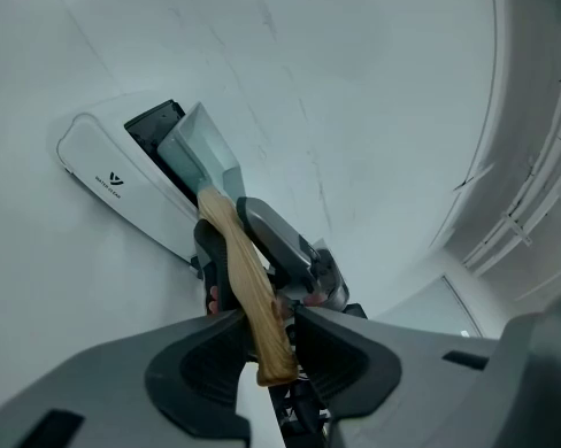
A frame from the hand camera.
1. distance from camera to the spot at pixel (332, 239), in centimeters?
72.1
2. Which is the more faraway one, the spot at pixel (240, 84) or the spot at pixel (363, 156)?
spot at pixel (363, 156)
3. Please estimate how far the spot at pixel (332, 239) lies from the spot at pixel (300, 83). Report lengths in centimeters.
57.7
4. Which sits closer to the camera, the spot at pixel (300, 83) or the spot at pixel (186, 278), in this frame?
spot at pixel (186, 278)
